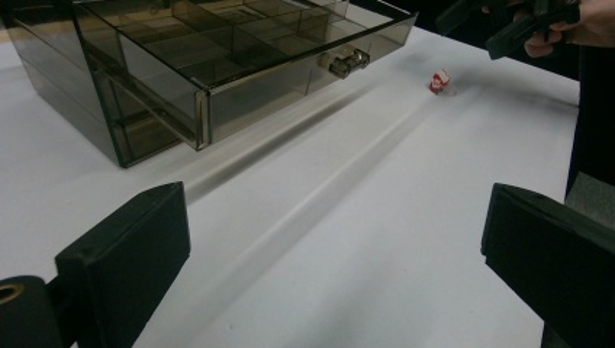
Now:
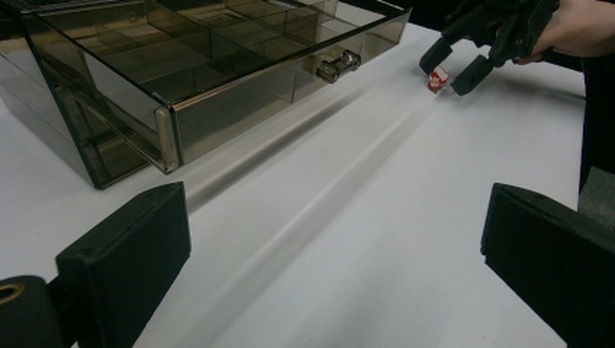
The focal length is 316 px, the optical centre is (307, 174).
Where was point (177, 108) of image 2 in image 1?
[213, 92]
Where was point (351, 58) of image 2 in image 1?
[361, 57]
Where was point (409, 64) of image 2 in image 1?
[412, 66]
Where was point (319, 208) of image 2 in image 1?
[326, 194]
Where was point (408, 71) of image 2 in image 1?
[411, 72]
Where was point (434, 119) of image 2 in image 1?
[435, 118]
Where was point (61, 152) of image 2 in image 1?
[88, 132]
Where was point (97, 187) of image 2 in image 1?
[122, 166]
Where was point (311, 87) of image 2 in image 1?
[324, 81]
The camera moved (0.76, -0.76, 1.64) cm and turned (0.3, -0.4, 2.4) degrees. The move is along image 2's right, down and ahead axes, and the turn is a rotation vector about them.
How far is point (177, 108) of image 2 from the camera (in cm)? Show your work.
In image 1: (213, 92)
Lens distortion: small
Corrected for the turn = (213, 92) rotated by (-0.3, 0.4, -2.4) degrees = (212, 98)
Disparity in x = 212 - 177 = 35 px
Pixels from centre = 212 - 307 = -95 px
Depth = (focal length * move right - pixels from centre * move ahead) / disparity = (316 * 0.76 - (-95) * 1.64) / 35 = (240.16 - (-155.8)) / 35 = 395.96 / 35 = 11.3 cm
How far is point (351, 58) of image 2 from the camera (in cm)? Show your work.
In image 1: (361, 57)
Lens distortion: small
Corrected for the turn = (361, 57) rotated by (-0.3, 0.4, -2.4) degrees = (358, 57)
Disparity in x = 358 - 351 = 7 px, too small to triangulate
Depth by eye: about 18.9 cm
